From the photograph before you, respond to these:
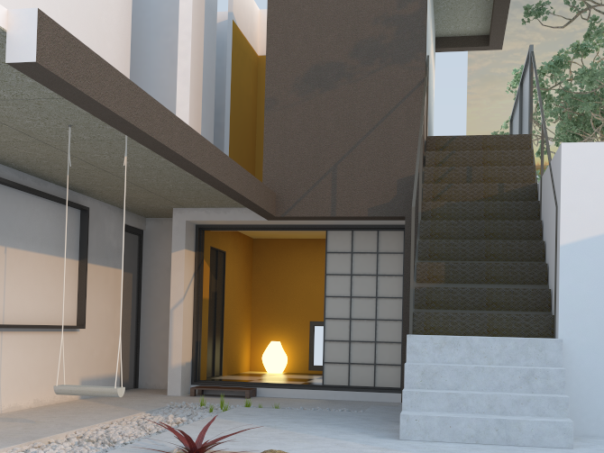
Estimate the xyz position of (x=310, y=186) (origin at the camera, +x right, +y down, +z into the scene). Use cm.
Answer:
(9, -43, 876)

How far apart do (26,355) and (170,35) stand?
493cm

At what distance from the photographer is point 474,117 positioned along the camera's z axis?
2090 cm

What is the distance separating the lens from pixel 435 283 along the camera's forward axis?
6946 millimetres

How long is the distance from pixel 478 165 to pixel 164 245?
4094 mm

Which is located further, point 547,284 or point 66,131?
point 547,284

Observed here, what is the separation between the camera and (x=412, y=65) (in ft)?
28.6

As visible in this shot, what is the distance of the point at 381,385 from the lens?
29.9 feet

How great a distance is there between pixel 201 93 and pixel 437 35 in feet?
13.6

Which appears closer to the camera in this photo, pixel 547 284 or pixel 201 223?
pixel 547 284

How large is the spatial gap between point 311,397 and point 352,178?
258cm

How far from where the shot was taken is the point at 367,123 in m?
8.74

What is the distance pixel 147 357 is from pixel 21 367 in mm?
2890

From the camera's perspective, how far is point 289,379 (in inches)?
410

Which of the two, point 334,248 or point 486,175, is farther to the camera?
point 334,248

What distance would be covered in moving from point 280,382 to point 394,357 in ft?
5.21

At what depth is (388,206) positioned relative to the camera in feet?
28.1

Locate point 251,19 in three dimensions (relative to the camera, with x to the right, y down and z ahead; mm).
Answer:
(-766, -3098, 12336)

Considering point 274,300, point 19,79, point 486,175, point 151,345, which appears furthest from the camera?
point 274,300

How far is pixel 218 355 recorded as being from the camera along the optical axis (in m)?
10.6

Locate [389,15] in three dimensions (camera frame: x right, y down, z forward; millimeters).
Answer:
(948, -2259, 8847)

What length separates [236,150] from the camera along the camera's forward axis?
11499mm

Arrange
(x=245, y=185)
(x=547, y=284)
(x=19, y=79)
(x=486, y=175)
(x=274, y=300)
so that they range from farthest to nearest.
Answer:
1. (x=274, y=300)
2. (x=486, y=175)
3. (x=245, y=185)
4. (x=547, y=284)
5. (x=19, y=79)
